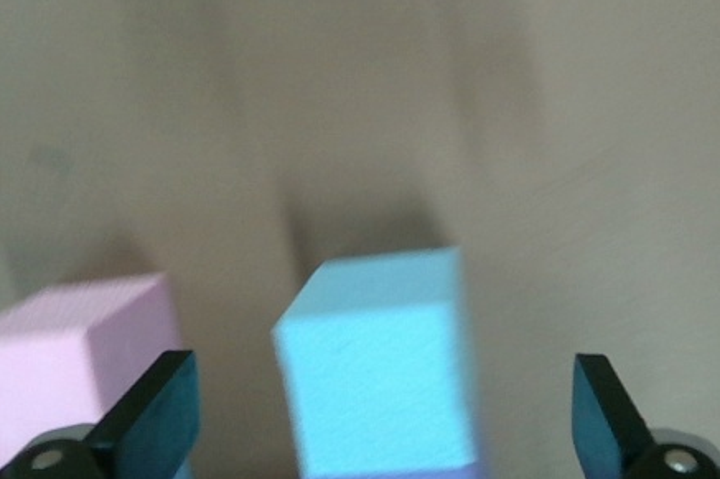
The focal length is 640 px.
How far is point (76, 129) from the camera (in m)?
0.28
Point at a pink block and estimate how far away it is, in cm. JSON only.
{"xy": [48, 364], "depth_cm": 23.0}
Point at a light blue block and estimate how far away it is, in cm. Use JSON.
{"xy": [374, 343], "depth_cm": 20.4}
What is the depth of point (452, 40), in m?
0.26
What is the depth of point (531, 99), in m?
0.26
